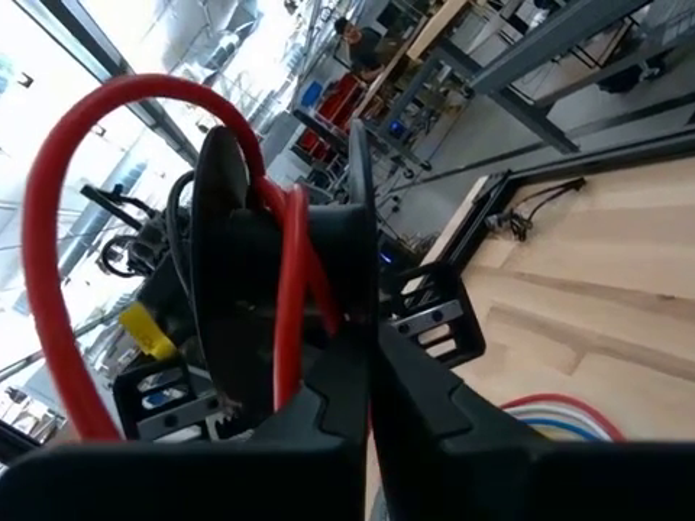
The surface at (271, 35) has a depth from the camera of 505 cm.
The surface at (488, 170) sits 325 cm from the camera.
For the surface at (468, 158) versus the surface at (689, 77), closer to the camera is the surface at (689, 77).
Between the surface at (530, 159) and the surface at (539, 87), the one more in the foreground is the surface at (539, 87).
